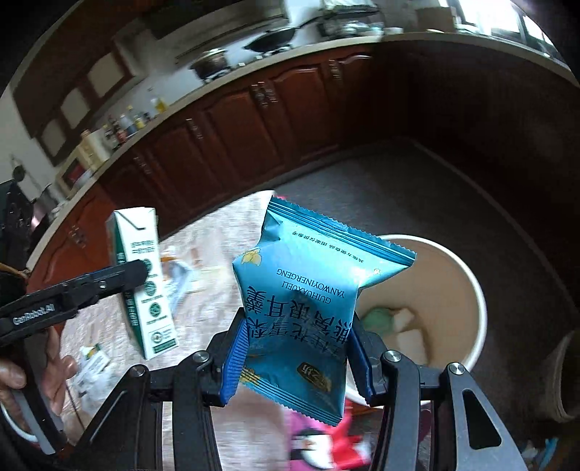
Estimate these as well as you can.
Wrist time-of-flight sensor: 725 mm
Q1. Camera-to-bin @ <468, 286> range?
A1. Around 260 millimeters.

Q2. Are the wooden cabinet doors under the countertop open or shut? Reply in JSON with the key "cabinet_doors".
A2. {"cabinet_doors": "shut"}

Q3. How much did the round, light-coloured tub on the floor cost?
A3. Can't tell from the photo.

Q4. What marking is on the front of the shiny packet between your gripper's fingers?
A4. It has dark printed writing, including large East Asian characters.

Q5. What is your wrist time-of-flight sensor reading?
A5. Your wrist time-of-flight sensor reads 725 mm.

